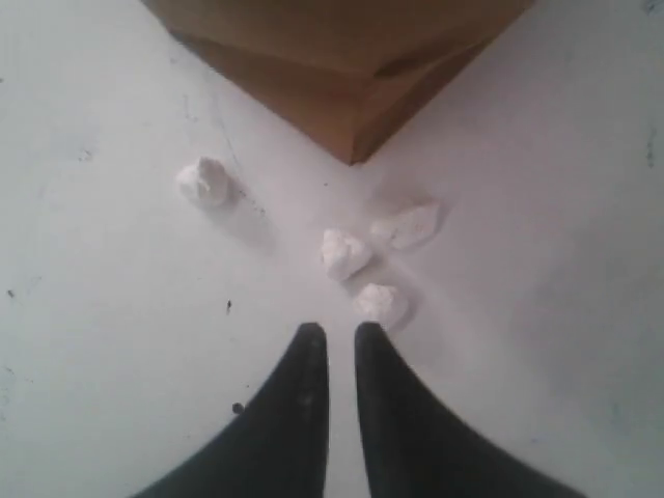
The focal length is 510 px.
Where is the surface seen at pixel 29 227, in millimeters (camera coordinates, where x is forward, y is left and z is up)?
(228, 133, 0)

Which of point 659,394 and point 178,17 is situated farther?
point 659,394

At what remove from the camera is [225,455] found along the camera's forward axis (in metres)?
0.07

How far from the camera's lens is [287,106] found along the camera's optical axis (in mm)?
195

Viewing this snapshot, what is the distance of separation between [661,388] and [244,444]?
207 millimetres

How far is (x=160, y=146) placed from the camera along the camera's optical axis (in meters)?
0.23

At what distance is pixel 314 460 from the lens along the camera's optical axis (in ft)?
0.30

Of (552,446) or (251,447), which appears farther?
(552,446)

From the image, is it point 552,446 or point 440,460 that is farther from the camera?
point 552,446

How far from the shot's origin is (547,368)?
0.704ft

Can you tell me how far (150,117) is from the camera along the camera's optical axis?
0.766 feet

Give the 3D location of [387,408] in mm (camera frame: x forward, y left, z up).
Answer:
(81, -9, -28)

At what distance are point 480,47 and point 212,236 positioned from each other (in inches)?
5.70

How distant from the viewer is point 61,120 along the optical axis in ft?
0.77

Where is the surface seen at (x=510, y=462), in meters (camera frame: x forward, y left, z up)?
(0.065, -0.023, -0.030)

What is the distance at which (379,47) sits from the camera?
0.15m

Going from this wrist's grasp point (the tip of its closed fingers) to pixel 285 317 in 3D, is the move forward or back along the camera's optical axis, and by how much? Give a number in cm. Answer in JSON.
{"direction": "forward", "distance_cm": 10.0}

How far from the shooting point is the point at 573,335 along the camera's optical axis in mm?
216

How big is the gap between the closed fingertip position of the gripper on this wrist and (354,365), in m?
0.10

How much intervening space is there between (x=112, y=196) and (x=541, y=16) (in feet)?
0.69

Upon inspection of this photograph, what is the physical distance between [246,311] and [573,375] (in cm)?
13.9

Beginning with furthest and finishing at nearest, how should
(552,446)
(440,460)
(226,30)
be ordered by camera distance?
(552,446) → (226,30) → (440,460)

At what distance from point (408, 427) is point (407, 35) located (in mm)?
115

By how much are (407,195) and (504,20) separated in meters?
0.08

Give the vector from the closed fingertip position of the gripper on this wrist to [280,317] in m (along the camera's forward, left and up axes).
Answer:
(0.100, 0.021, -0.007)

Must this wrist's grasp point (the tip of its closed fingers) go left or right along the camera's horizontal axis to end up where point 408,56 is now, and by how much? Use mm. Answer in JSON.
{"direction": "right", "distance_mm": 25}

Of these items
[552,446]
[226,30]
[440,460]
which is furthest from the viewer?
[552,446]
